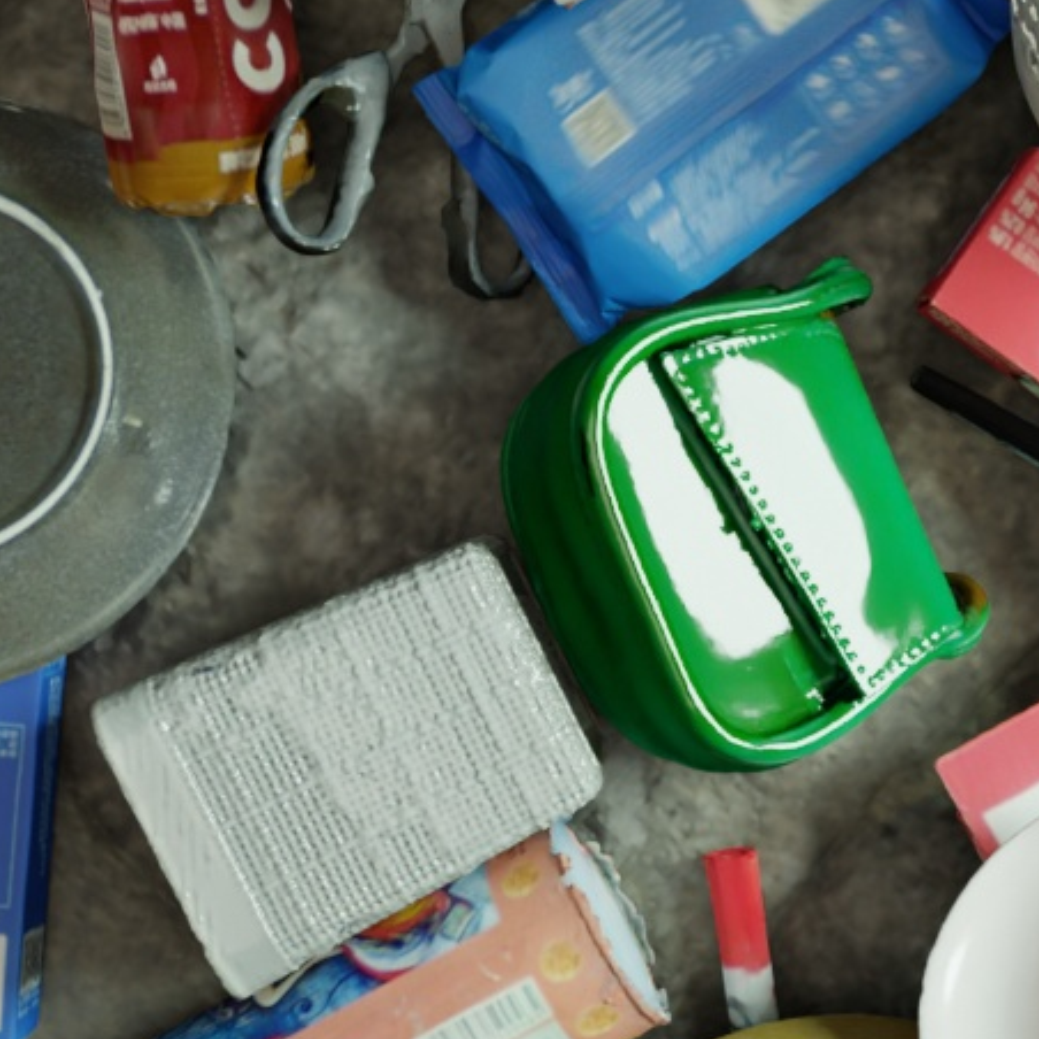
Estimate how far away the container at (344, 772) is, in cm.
59.6
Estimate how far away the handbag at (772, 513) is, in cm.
59.5
